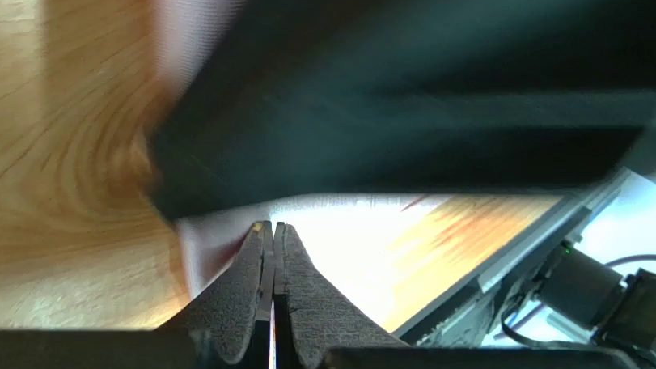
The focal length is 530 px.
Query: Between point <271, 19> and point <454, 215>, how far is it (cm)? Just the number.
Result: 22.8
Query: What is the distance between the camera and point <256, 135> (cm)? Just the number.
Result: 7.4
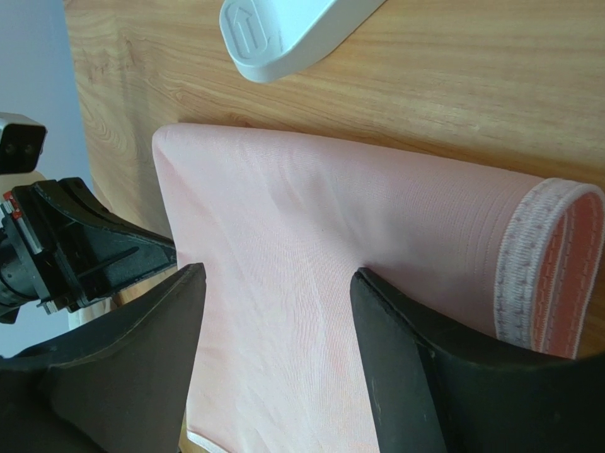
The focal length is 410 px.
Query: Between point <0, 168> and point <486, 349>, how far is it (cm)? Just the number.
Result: 34.3
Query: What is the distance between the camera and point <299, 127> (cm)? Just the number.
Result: 16.6
